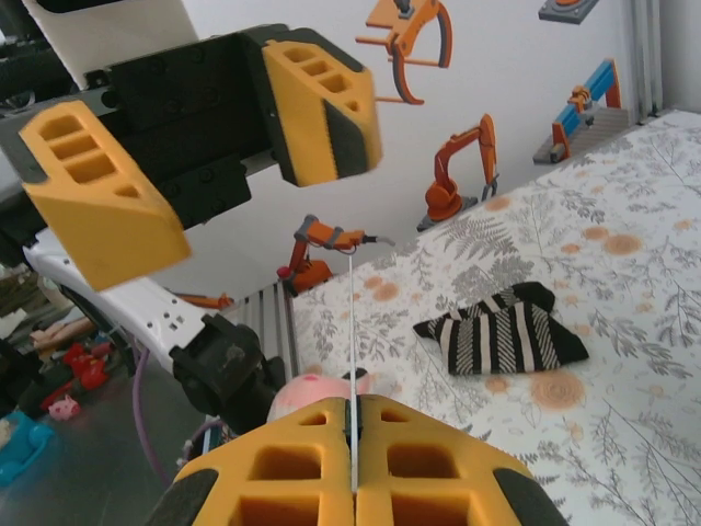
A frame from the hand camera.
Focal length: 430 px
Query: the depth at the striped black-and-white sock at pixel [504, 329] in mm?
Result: 471 mm.
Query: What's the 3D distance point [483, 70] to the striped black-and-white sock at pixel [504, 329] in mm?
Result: 451 mm.
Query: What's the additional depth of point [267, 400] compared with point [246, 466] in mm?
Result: 432 mm.
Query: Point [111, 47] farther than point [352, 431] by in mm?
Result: 83 mm.
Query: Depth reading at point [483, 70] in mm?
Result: 700 mm.
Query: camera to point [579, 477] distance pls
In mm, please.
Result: 337 mm.
